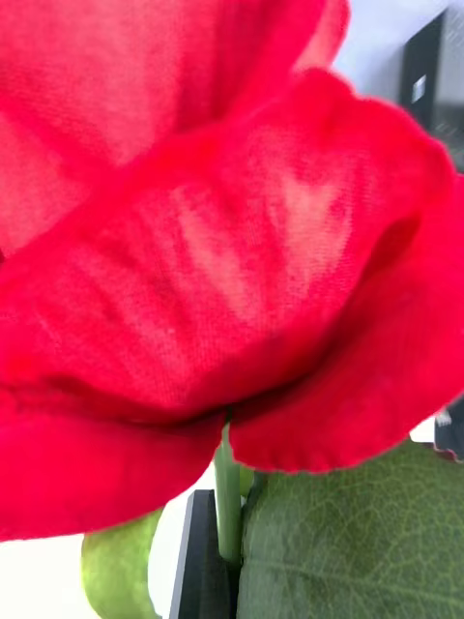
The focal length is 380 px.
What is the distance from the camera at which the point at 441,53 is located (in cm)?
138.8

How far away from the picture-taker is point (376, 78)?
1.523 metres

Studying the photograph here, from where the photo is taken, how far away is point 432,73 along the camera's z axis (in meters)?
1.395

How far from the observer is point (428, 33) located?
145.7 centimetres

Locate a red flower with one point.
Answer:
[208, 243]

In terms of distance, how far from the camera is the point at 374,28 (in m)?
1.528

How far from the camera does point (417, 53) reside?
1.486 metres

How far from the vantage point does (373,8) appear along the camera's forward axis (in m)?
1.534
